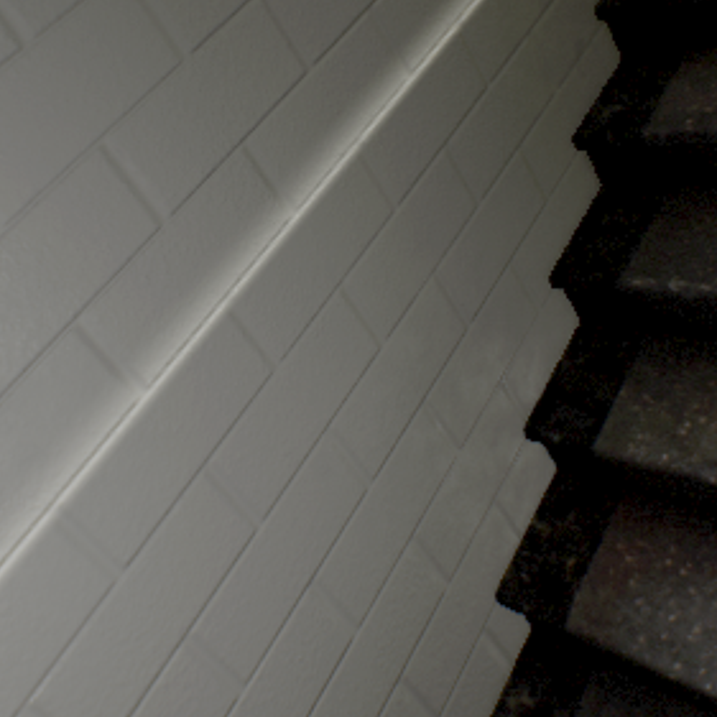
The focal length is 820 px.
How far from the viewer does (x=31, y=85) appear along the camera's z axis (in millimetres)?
1029

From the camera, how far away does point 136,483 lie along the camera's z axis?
4.13ft

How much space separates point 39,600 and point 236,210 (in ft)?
2.06

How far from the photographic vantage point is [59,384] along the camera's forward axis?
1141 mm

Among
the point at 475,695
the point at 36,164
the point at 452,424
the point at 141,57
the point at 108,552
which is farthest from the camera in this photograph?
the point at 475,695

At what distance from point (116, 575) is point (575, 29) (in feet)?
5.18

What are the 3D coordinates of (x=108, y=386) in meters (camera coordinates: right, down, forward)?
(-0.37, 0.03, 1.20)

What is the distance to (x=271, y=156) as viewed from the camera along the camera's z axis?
1.34 meters

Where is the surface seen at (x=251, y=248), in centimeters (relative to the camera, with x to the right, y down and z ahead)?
(-18, -19, 134)

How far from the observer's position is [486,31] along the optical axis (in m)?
1.70

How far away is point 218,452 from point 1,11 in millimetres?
752

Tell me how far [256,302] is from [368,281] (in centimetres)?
27

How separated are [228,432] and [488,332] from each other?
0.70m

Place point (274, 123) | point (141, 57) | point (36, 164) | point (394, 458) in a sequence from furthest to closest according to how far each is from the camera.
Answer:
point (394, 458) → point (274, 123) → point (141, 57) → point (36, 164)

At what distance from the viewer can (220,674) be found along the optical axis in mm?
1430

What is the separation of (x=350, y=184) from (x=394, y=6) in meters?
0.37

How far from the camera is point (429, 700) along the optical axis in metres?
1.83

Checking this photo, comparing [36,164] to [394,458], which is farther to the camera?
[394,458]

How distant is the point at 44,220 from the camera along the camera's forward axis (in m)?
1.08

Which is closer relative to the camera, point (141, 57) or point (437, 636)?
point (141, 57)

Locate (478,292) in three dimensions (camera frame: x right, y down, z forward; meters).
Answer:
(0.25, -0.16, 1.79)

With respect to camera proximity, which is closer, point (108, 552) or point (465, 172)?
point (108, 552)

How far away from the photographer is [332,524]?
61.7 inches
